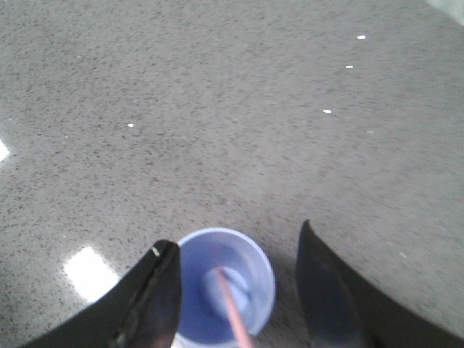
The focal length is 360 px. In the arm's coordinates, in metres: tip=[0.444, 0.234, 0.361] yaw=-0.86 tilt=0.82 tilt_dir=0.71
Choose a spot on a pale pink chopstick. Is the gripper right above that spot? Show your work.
Pale pink chopstick: pixel (237, 324)
Spot straight below the gripper: (239, 306)
Gap right in the image ≈ -0.002 m
Gap up in the image ≈ -0.013 m
Image right, in the arm's axes = (cos(yaw), sin(yaw)) = (cos(-0.86), sin(-0.86)) = (0.652, -0.758)
Image up, in the arm's axes = (-sin(yaw), cos(yaw)) = (0.758, 0.652)
Move = gap right · image right + gap up · image up = -0.002 · (0.652, -0.758) + (-0.013) · (0.758, 0.652) = (-0.011, -0.007) m
New position = tip + move = (0.444, 0.234) + (-0.011, -0.007) = (0.433, 0.227) m
Length of the move = √((-0.011)² + (-0.007)²) = 0.013 m
Lined up (within 0.02 m)? 0.013 < 0.02, so yes
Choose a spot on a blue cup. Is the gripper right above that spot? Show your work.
Blue cup: pixel (208, 249)
Spot straight below the gripper: (239, 306)
Gap right in the image ≈ -0.024 m
Gap up in the image ≈ 0.043 m
Image right, in the arm's axes = (cos(yaw), sin(yaw)) = (cos(-0.86), sin(-0.86)) = (0.652, -0.758)
Image up, in the arm's axes = (-sin(yaw), cos(yaw)) = (0.758, 0.652)
Move = gap right · image right + gap up · image up = -0.024 · (0.652, -0.758) + 0.043 · (0.758, 0.652) = (0.017, 0.046) m
New position = tip + move = (0.444, 0.234) + (0.017, 0.046) = (0.461, 0.280) m
Length of the move = √(0.017² + 0.046²) = 0.049 m
Lined up (within 0.02 m)? 0.049 ≥ 0.02, so no
